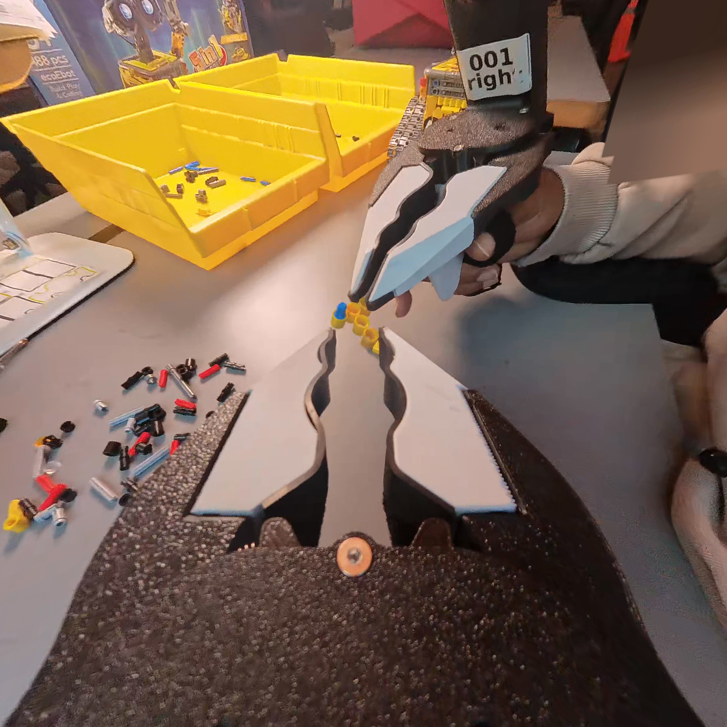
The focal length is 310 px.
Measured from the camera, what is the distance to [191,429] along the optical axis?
21.5 cm

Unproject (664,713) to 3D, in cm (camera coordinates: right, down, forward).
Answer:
(3.9, 4.6, 4.0)

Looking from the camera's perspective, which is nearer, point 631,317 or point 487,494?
point 487,494

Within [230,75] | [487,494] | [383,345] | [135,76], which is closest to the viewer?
[487,494]

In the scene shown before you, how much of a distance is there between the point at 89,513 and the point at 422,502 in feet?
0.718

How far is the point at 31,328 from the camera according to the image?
0.891 ft

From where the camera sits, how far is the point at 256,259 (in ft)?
1.116

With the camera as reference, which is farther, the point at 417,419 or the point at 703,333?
the point at 703,333

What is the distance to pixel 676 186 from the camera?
22.4 cm

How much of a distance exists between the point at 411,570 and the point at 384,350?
0.091 m

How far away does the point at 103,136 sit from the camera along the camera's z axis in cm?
40.3

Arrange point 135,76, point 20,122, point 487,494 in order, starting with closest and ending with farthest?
point 487,494
point 20,122
point 135,76

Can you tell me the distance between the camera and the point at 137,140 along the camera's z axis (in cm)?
43.5

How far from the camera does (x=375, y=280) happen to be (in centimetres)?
14.8

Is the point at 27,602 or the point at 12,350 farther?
the point at 12,350

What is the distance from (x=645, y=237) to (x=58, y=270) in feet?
1.816

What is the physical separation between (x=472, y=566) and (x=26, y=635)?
23.0 centimetres

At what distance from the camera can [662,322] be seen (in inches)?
10.58

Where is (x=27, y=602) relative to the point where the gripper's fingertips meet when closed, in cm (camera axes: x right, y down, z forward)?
(-17.3, 13.8, 0.5)

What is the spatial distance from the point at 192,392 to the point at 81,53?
0.521 meters

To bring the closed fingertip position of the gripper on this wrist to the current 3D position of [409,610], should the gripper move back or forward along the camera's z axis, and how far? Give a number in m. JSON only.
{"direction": "back", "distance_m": 0.107}

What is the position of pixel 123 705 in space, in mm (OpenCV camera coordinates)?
(-30, 42, 38)

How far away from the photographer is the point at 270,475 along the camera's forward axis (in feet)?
0.229

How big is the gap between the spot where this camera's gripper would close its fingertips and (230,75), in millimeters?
595

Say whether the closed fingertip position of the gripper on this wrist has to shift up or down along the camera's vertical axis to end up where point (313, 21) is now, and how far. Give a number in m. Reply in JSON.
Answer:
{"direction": "up", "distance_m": 0.895}

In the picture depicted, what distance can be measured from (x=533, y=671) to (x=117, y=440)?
10.15 inches

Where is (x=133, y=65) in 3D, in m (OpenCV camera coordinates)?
(-0.329, -0.426, 0.436)
